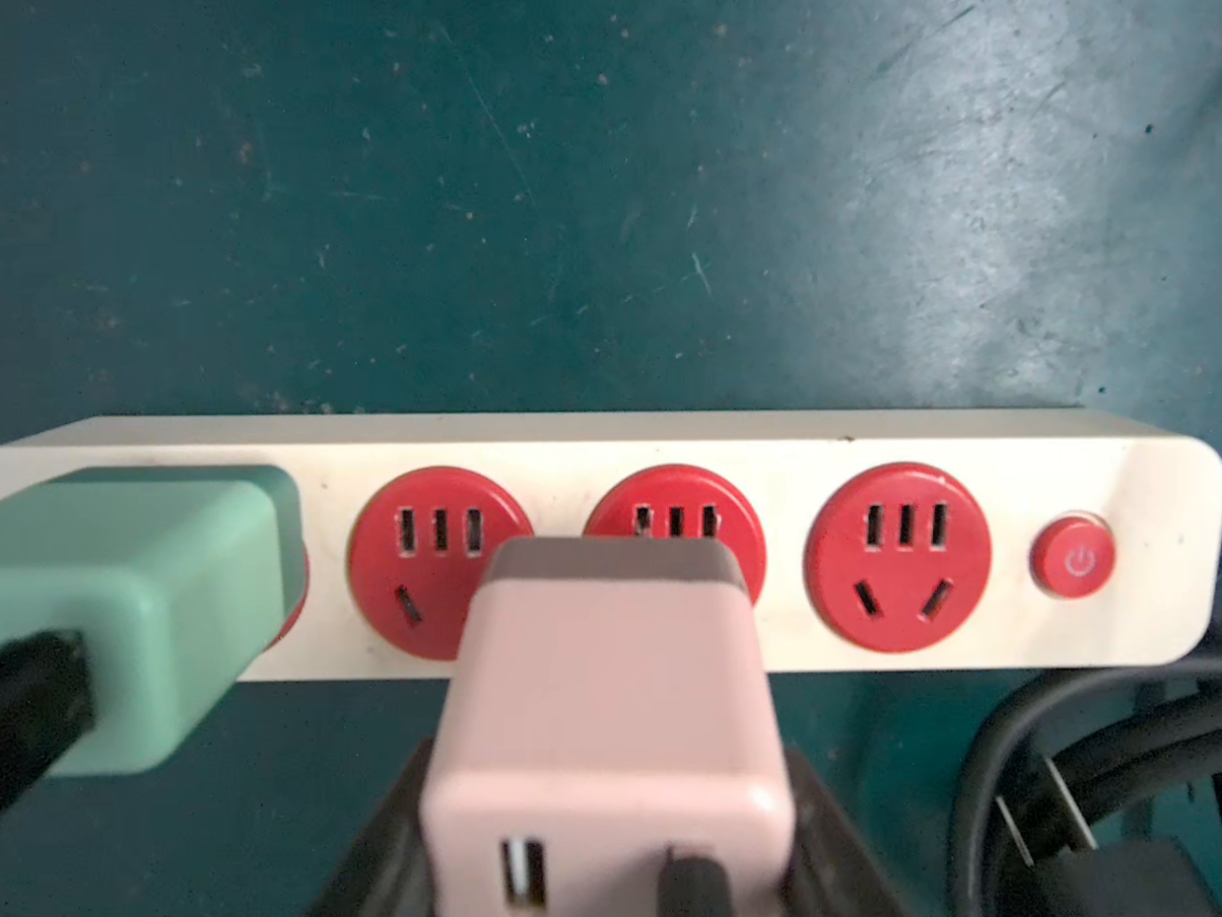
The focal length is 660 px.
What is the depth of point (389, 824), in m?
0.078
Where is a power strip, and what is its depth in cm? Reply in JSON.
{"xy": [1069, 476], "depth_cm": 13.2}
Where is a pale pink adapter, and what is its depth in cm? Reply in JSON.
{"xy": [610, 755], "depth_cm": 6.9}
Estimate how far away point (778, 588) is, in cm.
13.2
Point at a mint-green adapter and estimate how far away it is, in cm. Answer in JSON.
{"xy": [156, 562], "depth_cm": 8.4}
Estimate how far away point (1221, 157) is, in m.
0.153
